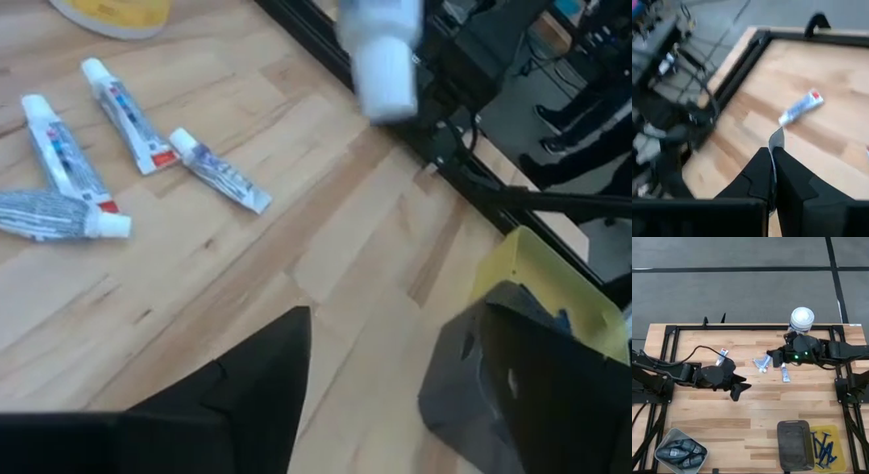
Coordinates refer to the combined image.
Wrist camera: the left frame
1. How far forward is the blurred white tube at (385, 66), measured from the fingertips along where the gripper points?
Around 1.2 inches
